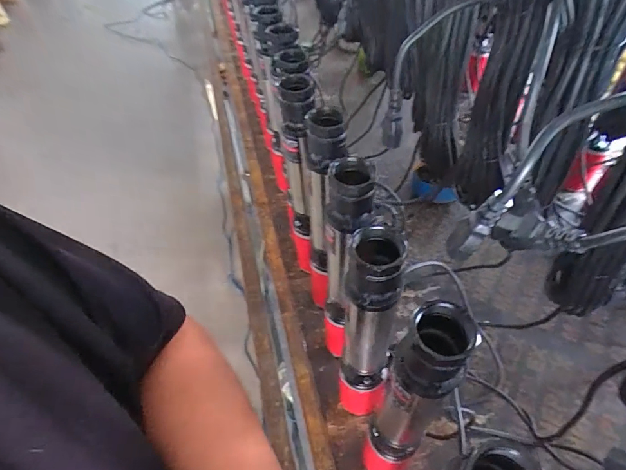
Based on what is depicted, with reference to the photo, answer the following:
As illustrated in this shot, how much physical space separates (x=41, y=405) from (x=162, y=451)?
0.417 ft

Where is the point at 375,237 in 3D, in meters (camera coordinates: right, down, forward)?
(0.065, 0.004, 0.392)

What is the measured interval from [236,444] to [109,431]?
0.366ft

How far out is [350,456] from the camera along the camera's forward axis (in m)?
0.632

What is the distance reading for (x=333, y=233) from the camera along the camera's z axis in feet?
1.612

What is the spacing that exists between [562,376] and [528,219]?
0.621m

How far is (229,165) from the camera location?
1.141 m

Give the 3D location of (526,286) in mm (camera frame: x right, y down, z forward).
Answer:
(482, 116, 823)

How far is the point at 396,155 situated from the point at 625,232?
2.908 ft

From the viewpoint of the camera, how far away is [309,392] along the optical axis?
71.3 cm

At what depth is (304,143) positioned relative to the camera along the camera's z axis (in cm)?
62.2

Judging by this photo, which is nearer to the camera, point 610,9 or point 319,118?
point 610,9

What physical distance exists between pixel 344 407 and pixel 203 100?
2506 mm

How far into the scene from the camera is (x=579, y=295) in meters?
0.363

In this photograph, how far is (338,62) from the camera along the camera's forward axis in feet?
4.666

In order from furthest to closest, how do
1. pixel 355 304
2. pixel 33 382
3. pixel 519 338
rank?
pixel 519 338 → pixel 355 304 → pixel 33 382

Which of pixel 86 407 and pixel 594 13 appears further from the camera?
pixel 594 13

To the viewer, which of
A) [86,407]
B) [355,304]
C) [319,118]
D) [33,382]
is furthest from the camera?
[319,118]

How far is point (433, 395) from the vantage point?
1.084ft

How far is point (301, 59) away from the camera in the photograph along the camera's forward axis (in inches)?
25.10

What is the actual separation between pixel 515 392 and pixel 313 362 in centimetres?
38.5

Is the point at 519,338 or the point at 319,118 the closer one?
the point at 319,118

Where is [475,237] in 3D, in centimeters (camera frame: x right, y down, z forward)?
(11.4, 0.2, 25.9)
